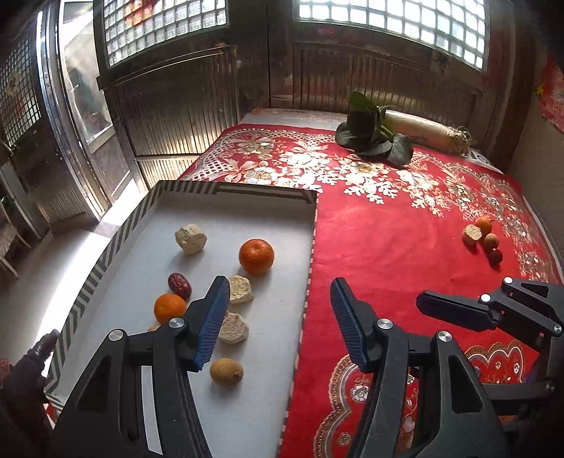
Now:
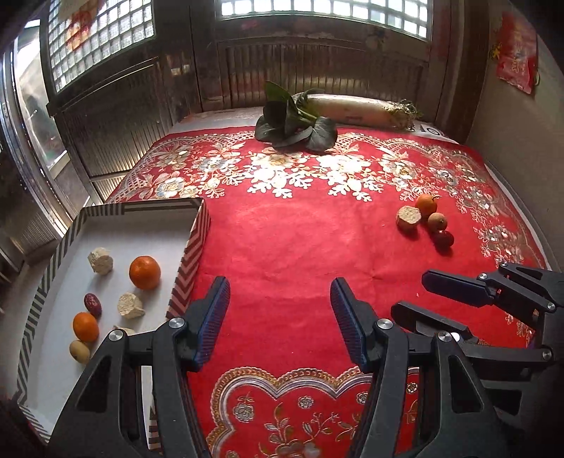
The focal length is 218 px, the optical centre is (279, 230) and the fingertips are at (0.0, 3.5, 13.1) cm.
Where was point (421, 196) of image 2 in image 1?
[480, 218]
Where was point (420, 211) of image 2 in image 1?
[481, 231]
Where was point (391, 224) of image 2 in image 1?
[459, 238]
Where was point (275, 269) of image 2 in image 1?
[380, 265]
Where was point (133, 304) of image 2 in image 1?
[246, 289]
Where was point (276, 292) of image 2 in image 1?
[383, 285]
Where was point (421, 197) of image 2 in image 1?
[480, 218]
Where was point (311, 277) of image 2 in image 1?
[408, 275]
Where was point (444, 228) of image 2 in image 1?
[496, 247]
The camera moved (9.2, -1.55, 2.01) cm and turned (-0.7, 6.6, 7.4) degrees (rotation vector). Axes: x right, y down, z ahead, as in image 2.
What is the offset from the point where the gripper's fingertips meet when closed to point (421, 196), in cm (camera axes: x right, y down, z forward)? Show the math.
Match in image 1: (480, 218)
Lens distortion: too large to triangulate
Depth ≈ 24.2 cm
Right of the camera ≈ 18.8 cm
Down from the camera ≈ -4.4 cm
Offset = (right, down, depth) - fingertips = (18.8, -4.4, 24.2) - (0.0, 3.5, 13.1) = (18.8, -7.9, 11.1) cm
If I closed now, would that point be between the fingertips? no
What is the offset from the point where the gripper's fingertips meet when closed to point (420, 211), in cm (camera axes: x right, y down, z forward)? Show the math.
Match in image 1: (481, 231)
Lens distortion: too large to triangulate
Depth ≈ 24.2 cm
Right of the camera ≈ 18.6 cm
Down from the camera ≈ -2.4 cm
Offset = (right, down, depth) - fingertips = (18.6, -2.4, 24.2) - (0.0, 3.5, 13.1) = (18.6, -5.9, 11.1) cm
If I closed now, would that point be between the fingertips? no
